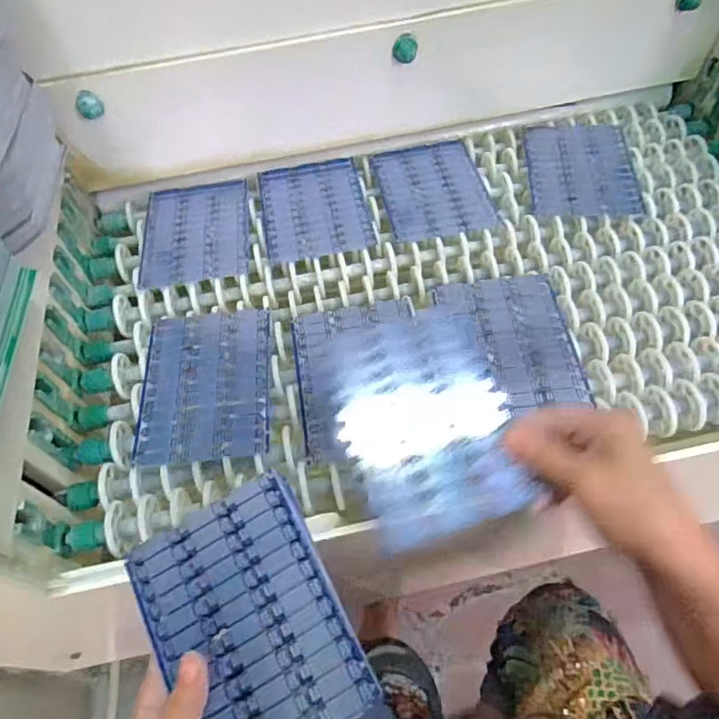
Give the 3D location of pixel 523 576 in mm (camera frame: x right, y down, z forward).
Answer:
(367, 488, 1235)

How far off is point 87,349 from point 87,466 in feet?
0.382

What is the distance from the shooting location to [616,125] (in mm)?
625

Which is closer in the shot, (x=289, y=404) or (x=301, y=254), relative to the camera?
(x=289, y=404)

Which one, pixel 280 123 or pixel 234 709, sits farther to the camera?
pixel 280 123

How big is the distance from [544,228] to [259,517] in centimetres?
39.8

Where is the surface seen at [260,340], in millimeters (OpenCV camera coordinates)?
(-87, -17, 485)

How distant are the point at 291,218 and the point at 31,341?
264 millimetres

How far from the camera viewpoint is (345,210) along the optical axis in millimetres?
564

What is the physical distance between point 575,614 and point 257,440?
1.616 feet

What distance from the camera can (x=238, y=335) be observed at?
49.0 centimetres

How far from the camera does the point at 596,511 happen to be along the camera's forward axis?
1.045ft

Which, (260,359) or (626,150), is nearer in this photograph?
(260,359)

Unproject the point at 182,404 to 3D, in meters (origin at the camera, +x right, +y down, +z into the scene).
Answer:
(-0.146, 0.037, 0.453)

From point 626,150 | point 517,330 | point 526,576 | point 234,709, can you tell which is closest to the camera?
point 234,709

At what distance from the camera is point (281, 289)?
0.535 metres

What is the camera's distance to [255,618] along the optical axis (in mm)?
325

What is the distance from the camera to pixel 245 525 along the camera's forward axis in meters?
0.345

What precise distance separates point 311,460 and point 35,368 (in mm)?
227

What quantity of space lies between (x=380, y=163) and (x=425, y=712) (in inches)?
25.42

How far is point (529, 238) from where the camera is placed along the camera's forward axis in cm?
55.6

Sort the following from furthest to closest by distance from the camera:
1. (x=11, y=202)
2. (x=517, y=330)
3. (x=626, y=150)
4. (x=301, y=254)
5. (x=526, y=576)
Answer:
(x=526, y=576), (x=626, y=150), (x=301, y=254), (x=517, y=330), (x=11, y=202)

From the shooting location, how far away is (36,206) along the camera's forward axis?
1.424 feet
